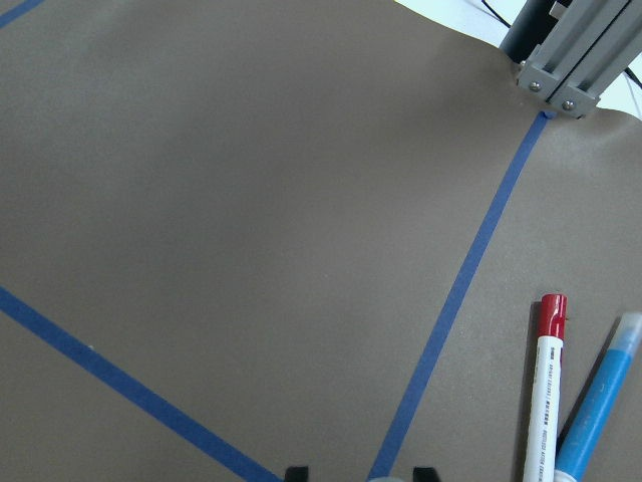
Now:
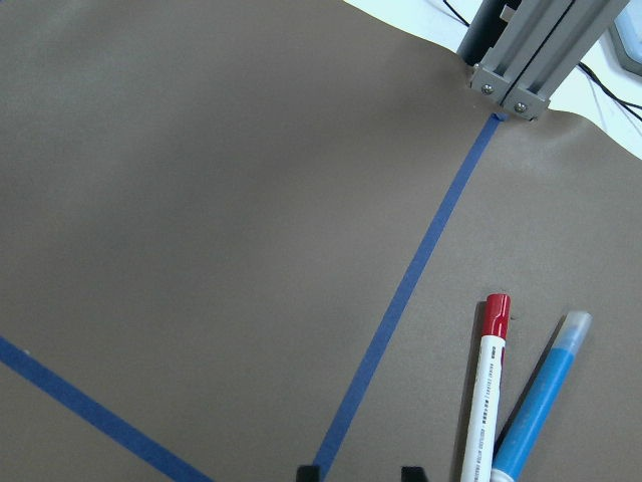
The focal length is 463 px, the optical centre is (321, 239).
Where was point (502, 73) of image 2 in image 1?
[551, 71]
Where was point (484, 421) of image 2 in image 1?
[545, 422]
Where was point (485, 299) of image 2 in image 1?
[539, 299]
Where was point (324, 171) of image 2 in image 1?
[374, 169]
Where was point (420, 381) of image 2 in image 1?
[478, 380]
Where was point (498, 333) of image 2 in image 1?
[555, 334]
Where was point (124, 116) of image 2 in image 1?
[176, 114]
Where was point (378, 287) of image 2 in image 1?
[433, 286]
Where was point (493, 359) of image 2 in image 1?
[552, 360]
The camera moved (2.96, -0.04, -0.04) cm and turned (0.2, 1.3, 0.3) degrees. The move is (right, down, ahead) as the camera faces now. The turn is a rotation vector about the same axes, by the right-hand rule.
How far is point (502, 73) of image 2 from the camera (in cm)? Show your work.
In image 1: (551, 71)
Lens distortion: small
Corrected for the turn = (551, 71) rotated by (-0.2, -1.3, -0.3) degrees = (537, 73)
Parallax in x = 537 - 502 = 35 px
Pixels from centre = 537 - 321 = 216 px
Depth = (focal length * move right - pixels from centre * move ahead) / parallax = (463 * 2.96 - 216 * (-0.04)) / 35 = (1370.48 - (-8.64)) / 35 = 1379.12 / 35 = 39.4 cm
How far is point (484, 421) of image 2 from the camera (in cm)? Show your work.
In image 1: (545, 422)
Lens distortion: small
Corrected for the turn = (545, 422) rotated by (-0.2, -1.3, -0.3) degrees = (533, 421)
Parallax in x = 533 - 484 = 49 px
Pixels from centre = 533 - 321 = 212 px
Depth = (focal length * move right - pixels from centre * move ahead) / parallax = (463 * 2.96 - 212 * (-0.04)) / 49 = (1370.48 - (-8.48)) / 49 = 1378.96 / 49 = 28.1 cm
